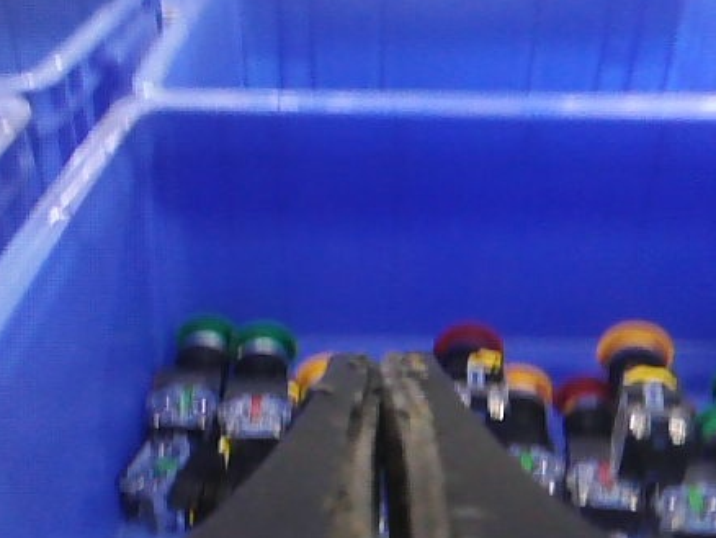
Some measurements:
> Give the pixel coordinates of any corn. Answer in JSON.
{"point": null}
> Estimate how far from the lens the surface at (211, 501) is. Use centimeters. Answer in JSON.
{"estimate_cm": 37.6}
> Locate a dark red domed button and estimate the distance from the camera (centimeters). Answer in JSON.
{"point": [468, 339], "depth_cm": 41.9}
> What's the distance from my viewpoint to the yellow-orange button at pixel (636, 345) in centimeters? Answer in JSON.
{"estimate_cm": 41.3}
